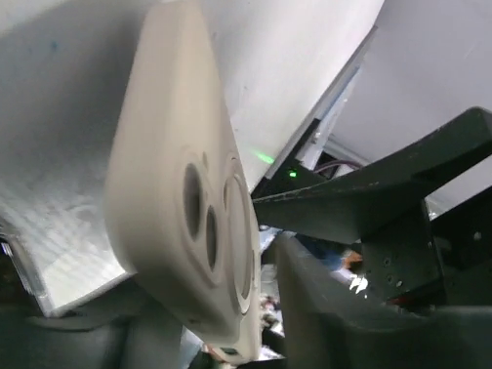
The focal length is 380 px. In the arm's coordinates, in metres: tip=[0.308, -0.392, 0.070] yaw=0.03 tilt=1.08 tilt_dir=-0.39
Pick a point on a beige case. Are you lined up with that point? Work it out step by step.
Beige case: pixel (181, 219)
Spot straight below the gripper: (136, 181)
Gap right in the image: about -0.017 m (measured parallel to the ground, though from here the point appears right of the landing spot)
Gap up in the image: about 0.084 m (measured parallel to the ground, though from here the point appears below the landing spot)
Image right, in the arm's axes = (cos(yaw), sin(yaw)) = (cos(0.03), sin(0.03)) = (1.000, 0.030)
Image up, in the arm's axes = (-sin(yaw), cos(yaw)) = (-0.030, 1.000)
Move = gap right * image right + gap up * image up = -0.017 * (1.000, 0.030) + 0.084 * (-0.030, 1.000) = (-0.020, 0.083) m
Target = tip + move = (0.308, -0.392) + (-0.020, 0.083) = (0.288, -0.309) m
Distance to move = sqrt((-0.020)^2 + 0.083^2) = 0.085 m
Lined up (within 0.02 m)? 0.085 >= 0.02, so no
